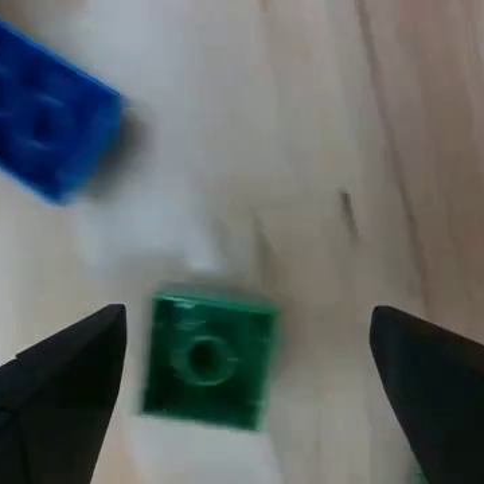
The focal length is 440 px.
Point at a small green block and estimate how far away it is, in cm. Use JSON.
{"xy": [213, 324], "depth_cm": 11.8}
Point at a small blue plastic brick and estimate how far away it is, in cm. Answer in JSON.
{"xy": [4, 94], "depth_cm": 11.4}
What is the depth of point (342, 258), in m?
0.134
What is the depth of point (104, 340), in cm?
8.8
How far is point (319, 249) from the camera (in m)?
0.134
